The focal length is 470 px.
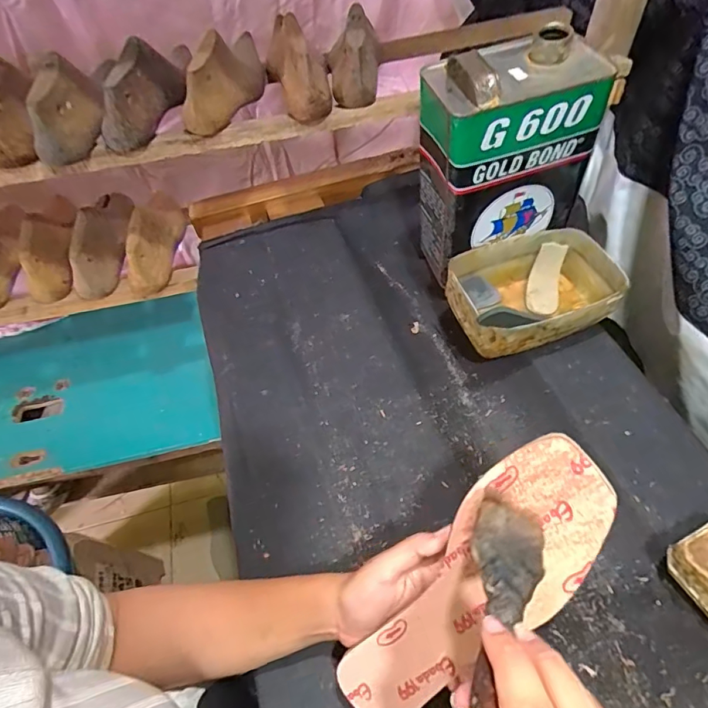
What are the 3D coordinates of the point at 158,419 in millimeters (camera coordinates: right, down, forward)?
(-355, 120, 845)

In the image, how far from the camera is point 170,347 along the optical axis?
952 millimetres

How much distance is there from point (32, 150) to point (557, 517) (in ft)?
2.08

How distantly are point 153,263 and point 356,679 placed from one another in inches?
22.43

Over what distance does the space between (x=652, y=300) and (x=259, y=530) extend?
726 millimetres

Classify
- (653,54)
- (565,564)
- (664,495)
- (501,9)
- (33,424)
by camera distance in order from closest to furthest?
1. (565,564)
2. (664,495)
3. (653,54)
4. (501,9)
5. (33,424)

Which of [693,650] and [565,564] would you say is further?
[693,650]

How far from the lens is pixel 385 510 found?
449 mm

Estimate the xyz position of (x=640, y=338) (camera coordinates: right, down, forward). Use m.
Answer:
(0.489, -0.026, 0.794)

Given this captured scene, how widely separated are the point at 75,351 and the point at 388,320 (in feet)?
2.30

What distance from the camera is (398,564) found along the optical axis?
322 millimetres

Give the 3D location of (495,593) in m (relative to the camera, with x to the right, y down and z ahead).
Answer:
(0.068, 0.116, 0.225)

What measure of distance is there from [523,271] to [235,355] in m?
0.38

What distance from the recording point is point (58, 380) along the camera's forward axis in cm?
89.8

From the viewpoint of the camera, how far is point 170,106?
565mm

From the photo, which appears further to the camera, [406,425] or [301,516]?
[406,425]

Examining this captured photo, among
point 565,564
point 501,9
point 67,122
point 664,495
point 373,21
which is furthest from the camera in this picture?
point 373,21

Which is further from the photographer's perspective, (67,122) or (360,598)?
(67,122)

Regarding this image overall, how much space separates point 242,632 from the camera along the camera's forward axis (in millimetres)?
353

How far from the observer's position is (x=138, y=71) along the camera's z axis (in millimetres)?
519

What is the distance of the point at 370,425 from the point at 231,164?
0.82m

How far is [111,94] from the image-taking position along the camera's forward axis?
50.2cm

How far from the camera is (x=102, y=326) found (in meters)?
0.98
